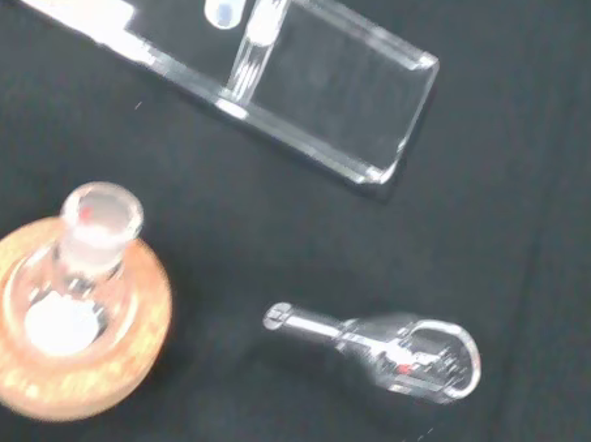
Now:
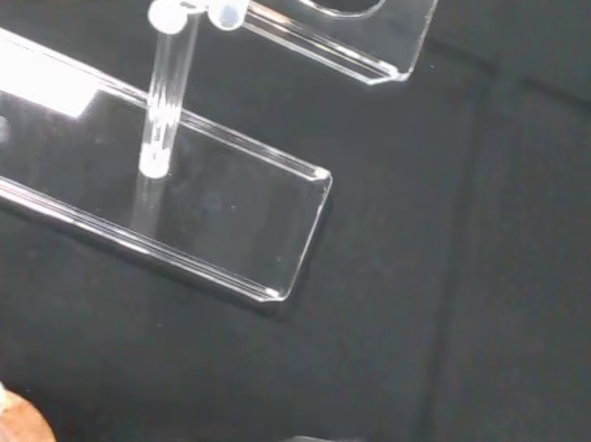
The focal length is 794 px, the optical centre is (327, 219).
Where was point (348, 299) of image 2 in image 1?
[447, 189]
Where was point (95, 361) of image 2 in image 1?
[199, 218]
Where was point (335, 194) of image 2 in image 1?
[439, 84]
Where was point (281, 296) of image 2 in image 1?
[380, 179]
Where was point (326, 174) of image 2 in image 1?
[432, 62]
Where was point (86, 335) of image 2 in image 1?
[190, 192]
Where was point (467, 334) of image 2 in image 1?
[563, 237]
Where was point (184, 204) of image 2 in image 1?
[288, 76]
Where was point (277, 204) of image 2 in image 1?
[379, 87]
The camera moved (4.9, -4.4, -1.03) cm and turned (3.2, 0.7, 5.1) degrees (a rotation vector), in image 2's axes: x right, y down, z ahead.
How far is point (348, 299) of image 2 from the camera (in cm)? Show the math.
Same point in image 1: (447, 189)
Lens distortion: small
Corrected for the turn = (447, 189) rotated by (-3.2, -0.7, -5.1) degrees = (436, 223)
Parallax in x = 436 - 348 = 88 px
Pixels from centre = 436 - 327 = 109 px
Depth = (focal length * move right - pixels from centre * move ahead) / parallax = (794 * 4.9 - 109 * (-1.03)) / 88 = (3890.6 - (-112.27)) / 88 = 4002.87 / 88 = 45.5 cm
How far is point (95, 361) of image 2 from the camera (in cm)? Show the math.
Same point in image 1: (199, 218)
Lens distortion: small
Corrected for the turn = (199, 218) rotated by (-3.2, -0.7, -5.1) degrees = (191, 274)
Parallax in x = 191 - 95 = 96 px
Pixels from centre = 191 - 327 = -136 px
Depth = (focal length * move right - pixels from centre * move ahead) / parallax = (794 * 4.9 - (-136) * (-1.03)) / 96 = (3890.6 - 140.08) / 96 = 3750.52 / 96 = 39.1 cm
